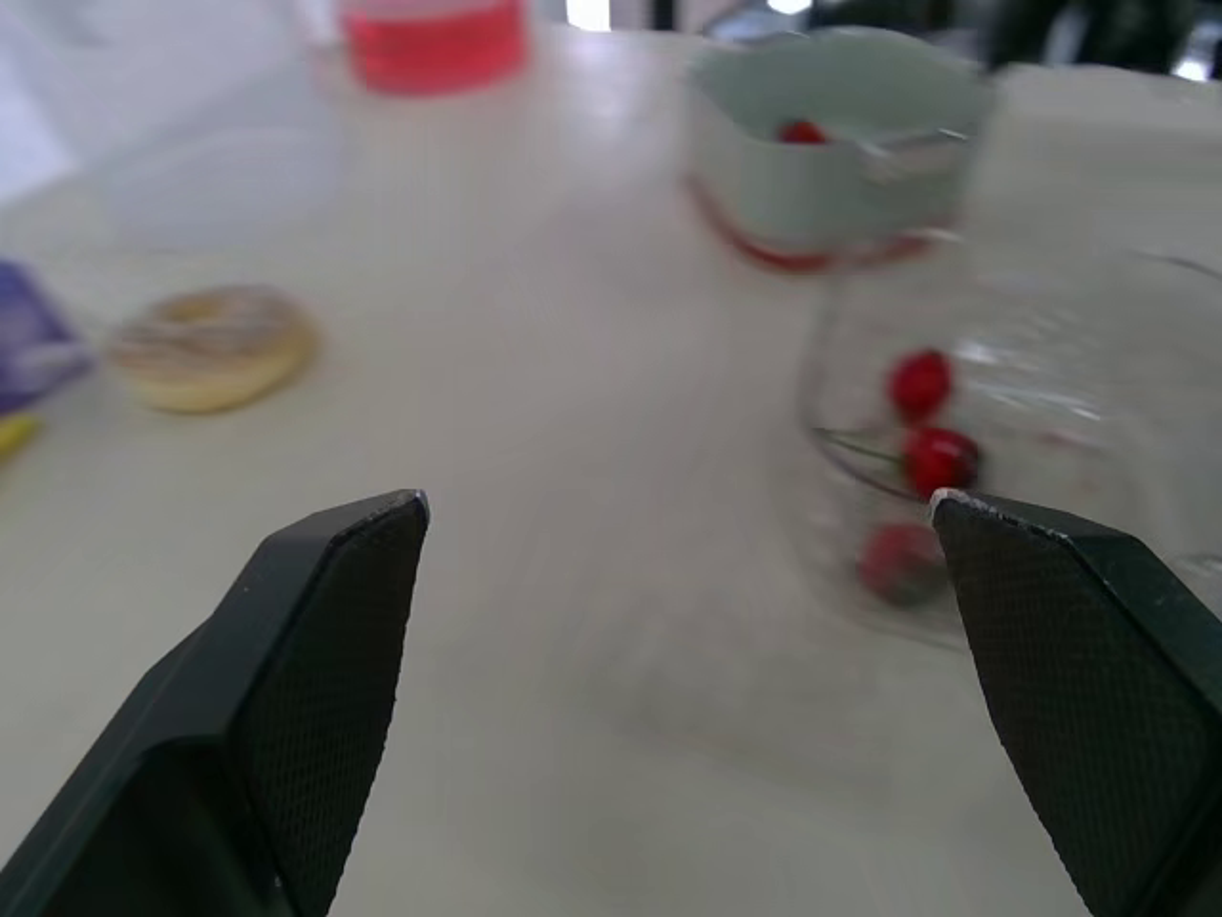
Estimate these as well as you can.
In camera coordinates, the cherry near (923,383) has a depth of 31 centimeters.
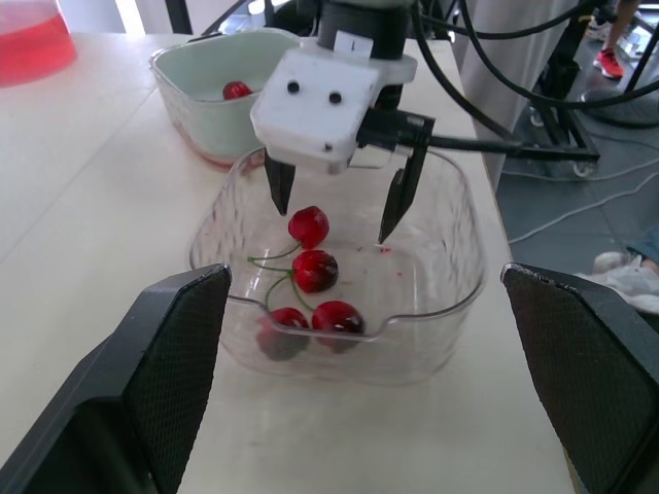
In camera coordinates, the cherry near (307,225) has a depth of 29 centimeters.
